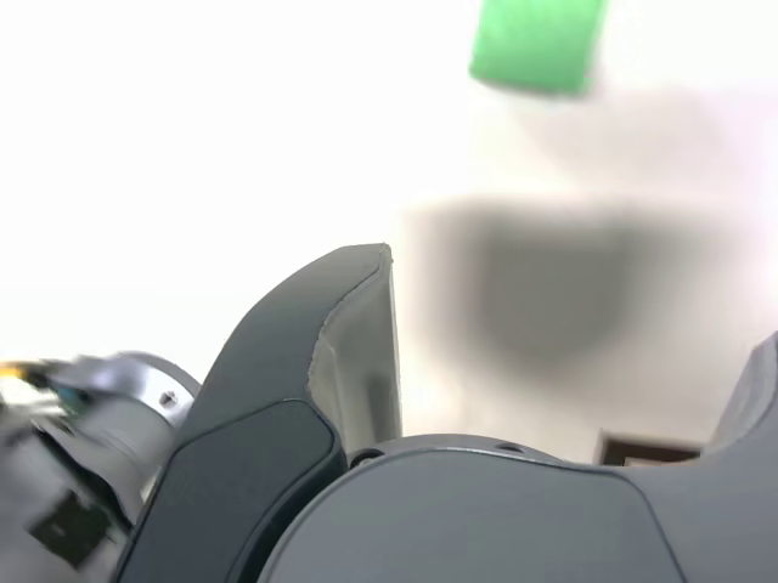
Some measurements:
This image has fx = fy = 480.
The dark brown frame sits 277 millimeters from the camera.
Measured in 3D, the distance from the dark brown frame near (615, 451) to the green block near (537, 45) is 224 millimeters.
